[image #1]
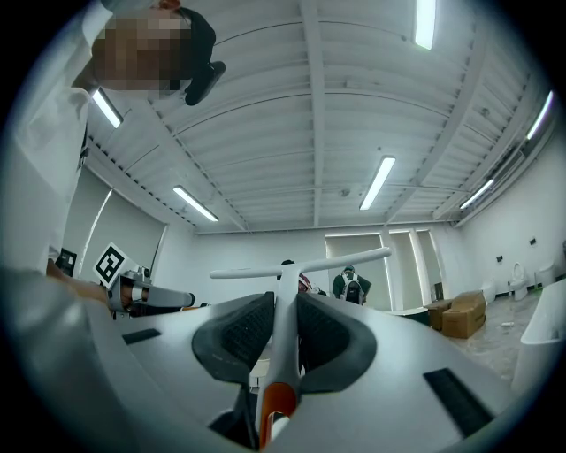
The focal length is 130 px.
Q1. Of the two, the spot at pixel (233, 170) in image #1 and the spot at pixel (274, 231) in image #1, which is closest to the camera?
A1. That's the spot at pixel (233, 170) in image #1.

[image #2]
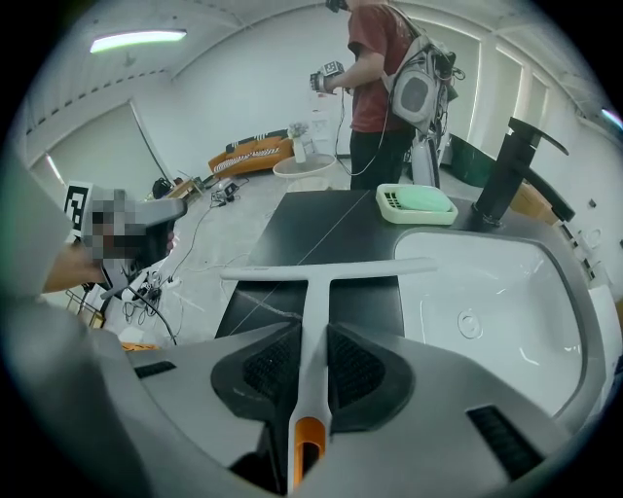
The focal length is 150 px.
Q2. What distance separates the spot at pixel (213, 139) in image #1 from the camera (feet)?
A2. That's 4.9 feet.

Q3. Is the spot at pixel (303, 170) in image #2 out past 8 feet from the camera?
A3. No.

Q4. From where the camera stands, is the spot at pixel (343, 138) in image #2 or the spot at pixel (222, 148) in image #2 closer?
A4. Going with the spot at pixel (343, 138) in image #2.

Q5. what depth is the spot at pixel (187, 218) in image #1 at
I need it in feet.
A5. That's 11.9 feet.

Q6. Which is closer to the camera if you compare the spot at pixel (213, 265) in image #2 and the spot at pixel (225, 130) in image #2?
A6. Looks like the spot at pixel (213, 265) in image #2.

